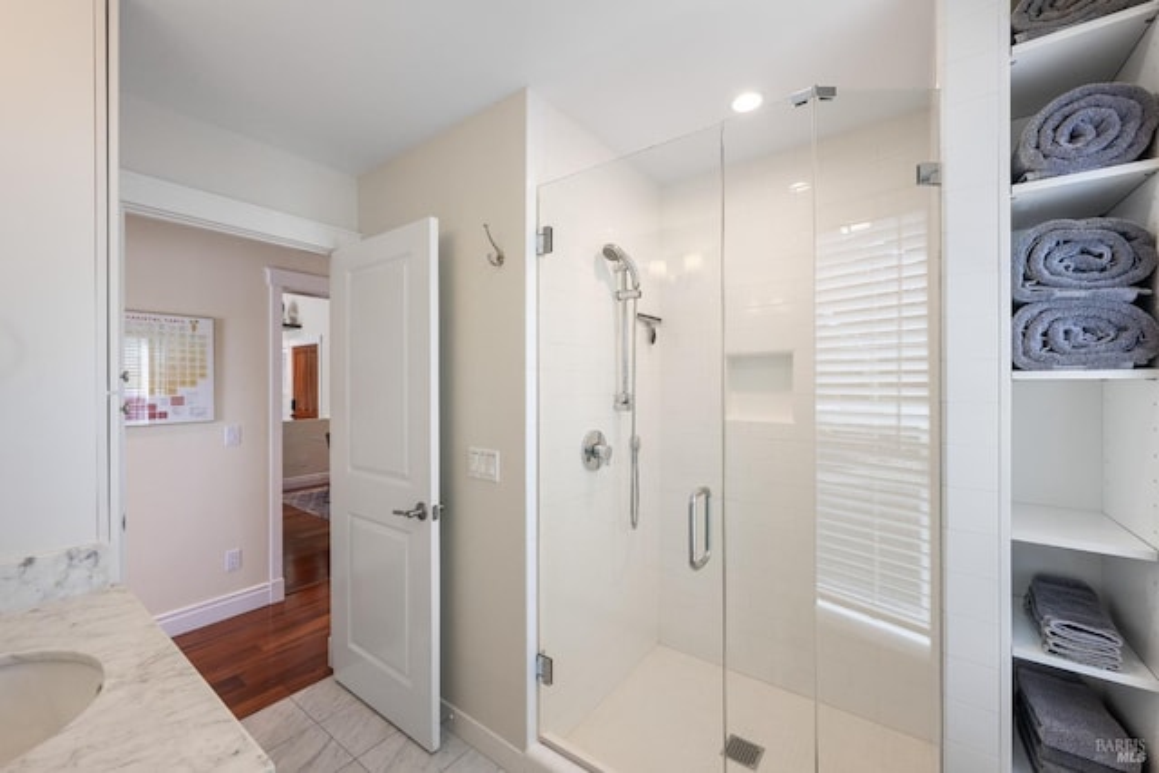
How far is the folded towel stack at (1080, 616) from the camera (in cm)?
107.6
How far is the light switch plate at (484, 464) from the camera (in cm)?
182.7
